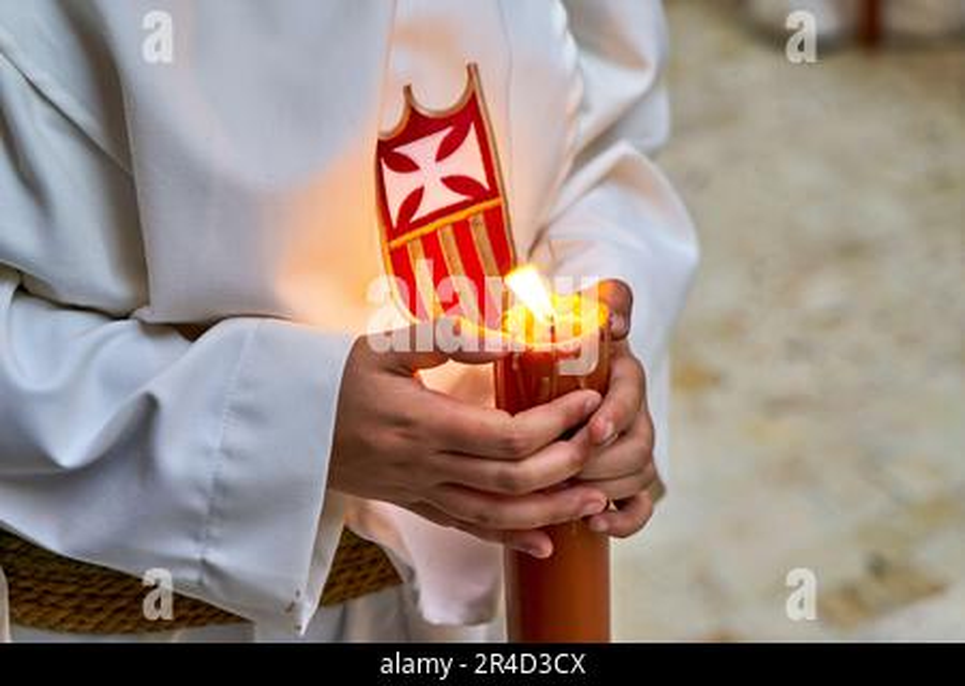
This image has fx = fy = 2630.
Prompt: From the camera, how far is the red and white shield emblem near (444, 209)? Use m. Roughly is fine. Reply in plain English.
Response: The camera sees the red and white shield emblem near (444, 209) at a depth of 1.38 m.

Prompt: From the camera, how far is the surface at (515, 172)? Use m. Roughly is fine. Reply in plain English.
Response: The camera sees the surface at (515, 172) at a depth of 1.42 m.

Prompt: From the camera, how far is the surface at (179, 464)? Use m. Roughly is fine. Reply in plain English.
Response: The camera sees the surface at (179, 464) at a depth of 1.31 m.

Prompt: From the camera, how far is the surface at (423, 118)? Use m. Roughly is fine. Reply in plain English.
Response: The camera sees the surface at (423, 118) at a depth of 1.37 m.

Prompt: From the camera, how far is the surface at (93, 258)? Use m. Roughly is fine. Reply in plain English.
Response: The camera sees the surface at (93, 258) at a depth of 1.31 m.

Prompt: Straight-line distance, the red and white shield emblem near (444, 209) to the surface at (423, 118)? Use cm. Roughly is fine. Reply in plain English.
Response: The distance separating the red and white shield emblem near (444, 209) and the surface at (423, 118) is roughly 5 cm.

